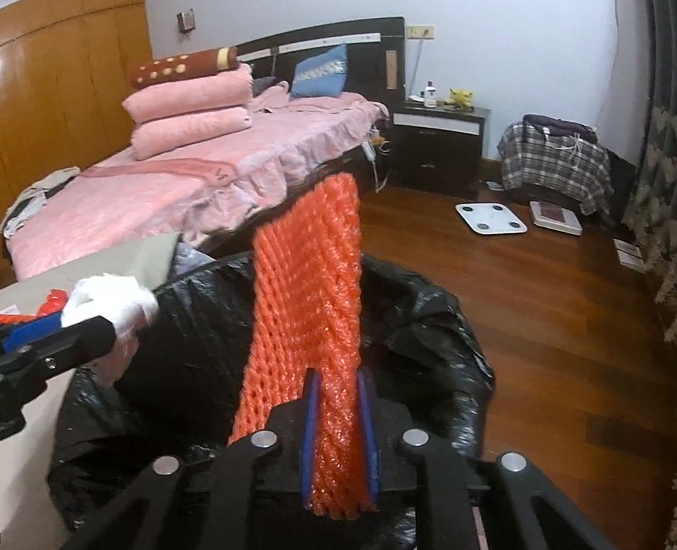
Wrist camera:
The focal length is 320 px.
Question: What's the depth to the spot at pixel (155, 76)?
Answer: 107.8 cm

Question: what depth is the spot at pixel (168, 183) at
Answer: 86.9 cm

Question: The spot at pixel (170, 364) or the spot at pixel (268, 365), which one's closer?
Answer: the spot at pixel (268, 365)

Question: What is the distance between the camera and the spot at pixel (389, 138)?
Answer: 162.6 cm

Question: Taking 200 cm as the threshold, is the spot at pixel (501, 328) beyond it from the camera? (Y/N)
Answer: N

